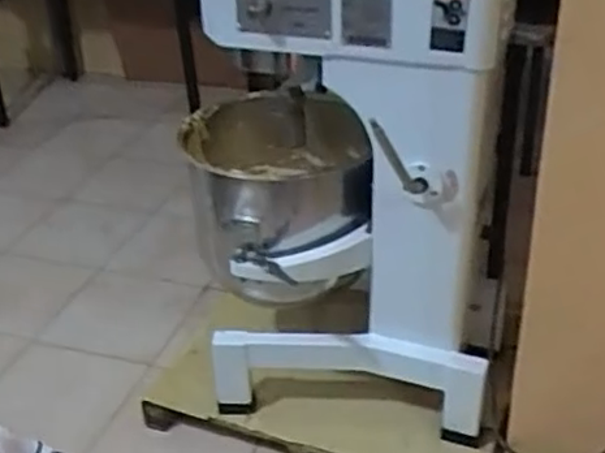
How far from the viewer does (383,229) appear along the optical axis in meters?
1.336

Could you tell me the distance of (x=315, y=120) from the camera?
1538mm

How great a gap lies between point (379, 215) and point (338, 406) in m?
0.420

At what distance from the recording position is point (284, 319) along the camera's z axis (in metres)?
1.758

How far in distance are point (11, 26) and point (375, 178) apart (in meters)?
1.897

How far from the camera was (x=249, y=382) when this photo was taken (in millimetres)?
1498

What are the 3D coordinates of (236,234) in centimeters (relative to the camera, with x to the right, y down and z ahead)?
(-10.9, 1.4, 133.6)

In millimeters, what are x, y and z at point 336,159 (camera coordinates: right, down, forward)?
(65, -129, 1573)

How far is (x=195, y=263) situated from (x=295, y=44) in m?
0.904

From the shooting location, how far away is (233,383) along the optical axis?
1.496 m

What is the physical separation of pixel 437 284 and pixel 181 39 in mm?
1595

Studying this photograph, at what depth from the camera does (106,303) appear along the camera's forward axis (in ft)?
6.535

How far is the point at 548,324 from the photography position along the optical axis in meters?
1.125

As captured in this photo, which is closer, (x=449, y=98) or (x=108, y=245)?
(x=449, y=98)

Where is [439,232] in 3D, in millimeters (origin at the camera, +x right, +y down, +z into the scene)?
(220, 9, 1322)

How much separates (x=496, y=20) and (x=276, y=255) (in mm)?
514

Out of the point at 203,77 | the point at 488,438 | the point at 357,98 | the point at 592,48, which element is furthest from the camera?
the point at 203,77

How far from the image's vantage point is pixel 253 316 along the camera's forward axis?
1.833 meters

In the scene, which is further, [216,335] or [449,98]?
[216,335]

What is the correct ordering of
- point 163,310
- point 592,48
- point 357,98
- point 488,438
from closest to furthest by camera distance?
1. point 592,48
2. point 357,98
3. point 488,438
4. point 163,310

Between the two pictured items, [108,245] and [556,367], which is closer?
[556,367]

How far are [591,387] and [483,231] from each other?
1.397 ft

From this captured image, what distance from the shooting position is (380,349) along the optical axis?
1.411m
